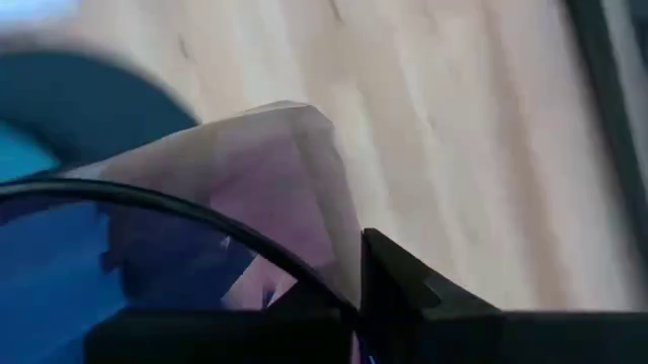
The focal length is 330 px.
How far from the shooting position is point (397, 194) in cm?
28.7

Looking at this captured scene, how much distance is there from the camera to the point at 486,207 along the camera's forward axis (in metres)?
0.284

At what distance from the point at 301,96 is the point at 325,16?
72 millimetres

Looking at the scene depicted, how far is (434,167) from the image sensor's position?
285 mm

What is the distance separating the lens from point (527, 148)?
0.280 meters

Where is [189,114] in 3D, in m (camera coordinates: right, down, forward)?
(-0.121, -0.062, 0.290)

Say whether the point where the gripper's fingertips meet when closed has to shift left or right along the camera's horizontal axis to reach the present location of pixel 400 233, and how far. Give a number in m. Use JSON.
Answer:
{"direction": "right", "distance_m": 0.055}

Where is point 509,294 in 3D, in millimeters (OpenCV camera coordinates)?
(161, 97, 286)

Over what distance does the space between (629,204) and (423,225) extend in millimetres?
168

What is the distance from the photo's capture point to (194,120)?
0.953 ft

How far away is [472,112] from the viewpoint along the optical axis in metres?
0.281

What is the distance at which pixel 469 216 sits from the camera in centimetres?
28.5

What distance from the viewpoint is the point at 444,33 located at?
279mm

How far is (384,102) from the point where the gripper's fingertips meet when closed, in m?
0.200

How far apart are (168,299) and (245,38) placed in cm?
24.2

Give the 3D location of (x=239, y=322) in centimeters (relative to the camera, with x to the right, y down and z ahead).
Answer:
(-0.9, 1.4, 3.4)

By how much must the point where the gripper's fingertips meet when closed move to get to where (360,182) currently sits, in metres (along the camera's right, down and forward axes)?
(0.020, -0.020, 0.179)

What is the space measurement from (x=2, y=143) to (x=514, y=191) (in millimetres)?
447

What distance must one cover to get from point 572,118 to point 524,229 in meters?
0.102

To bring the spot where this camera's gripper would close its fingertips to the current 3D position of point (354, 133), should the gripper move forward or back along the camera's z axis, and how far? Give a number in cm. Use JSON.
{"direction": "forward", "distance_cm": 17.7}

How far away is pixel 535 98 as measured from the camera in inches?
10.94

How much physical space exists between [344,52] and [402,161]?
0.107 metres
